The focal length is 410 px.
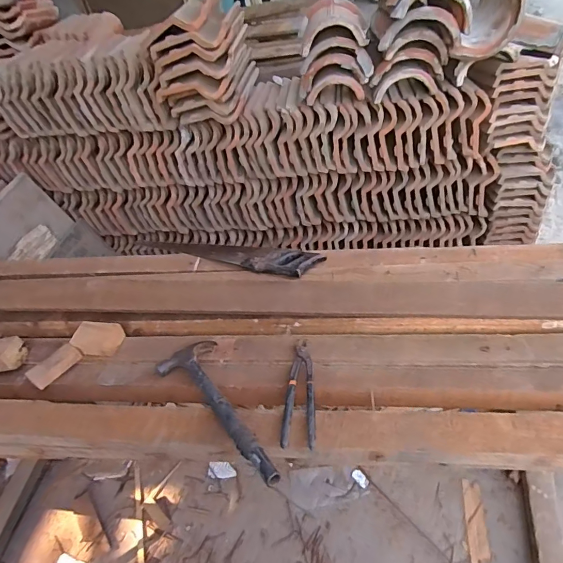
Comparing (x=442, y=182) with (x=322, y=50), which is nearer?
(x=322, y=50)

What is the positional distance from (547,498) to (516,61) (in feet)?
4.278

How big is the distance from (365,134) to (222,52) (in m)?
0.514

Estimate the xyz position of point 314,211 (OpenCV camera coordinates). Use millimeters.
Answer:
(131, -274, 1599)

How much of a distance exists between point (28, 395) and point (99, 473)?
0.842m

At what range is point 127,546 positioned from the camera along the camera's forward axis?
51.05 inches

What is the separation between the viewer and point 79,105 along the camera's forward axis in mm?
1377

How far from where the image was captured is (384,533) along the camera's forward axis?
1234 millimetres

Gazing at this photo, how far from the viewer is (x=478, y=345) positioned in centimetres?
72.2

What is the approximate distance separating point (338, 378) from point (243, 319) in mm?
234

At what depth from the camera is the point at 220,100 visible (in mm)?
1310

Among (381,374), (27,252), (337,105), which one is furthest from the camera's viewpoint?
(27,252)

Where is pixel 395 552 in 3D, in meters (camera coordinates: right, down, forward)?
(0.335, 0.791, 1.204)

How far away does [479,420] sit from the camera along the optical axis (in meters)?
0.585

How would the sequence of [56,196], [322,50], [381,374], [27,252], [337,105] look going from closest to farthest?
[381,374] → [322,50] → [337,105] → [27,252] → [56,196]

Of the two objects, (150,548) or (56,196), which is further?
(56,196)

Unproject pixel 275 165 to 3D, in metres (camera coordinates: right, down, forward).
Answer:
(-0.021, -0.416, 1.459)

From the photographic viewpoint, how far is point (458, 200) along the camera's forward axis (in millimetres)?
1515

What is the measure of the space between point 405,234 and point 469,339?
941 mm

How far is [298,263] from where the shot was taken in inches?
32.62

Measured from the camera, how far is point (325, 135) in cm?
136.6

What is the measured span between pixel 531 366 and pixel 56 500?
4.993 feet
